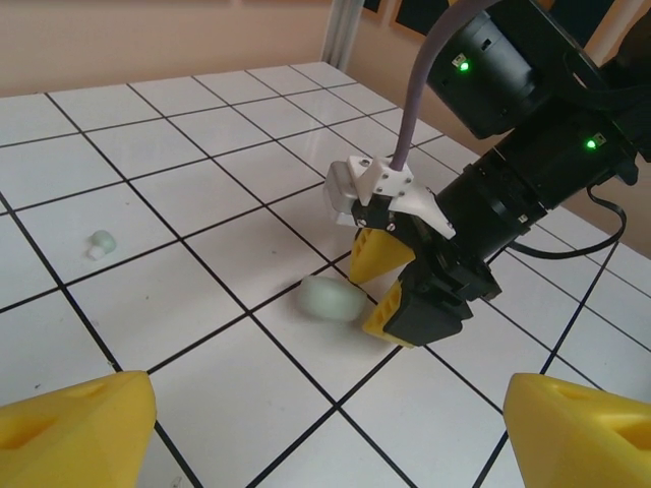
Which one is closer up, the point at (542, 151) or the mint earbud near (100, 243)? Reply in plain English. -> the point at (542, 151)
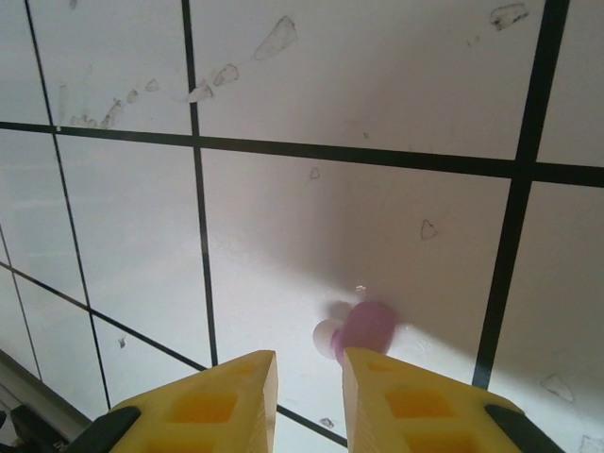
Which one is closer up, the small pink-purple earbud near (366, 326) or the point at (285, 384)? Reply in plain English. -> the small pink-purple earbud near (366, 326)
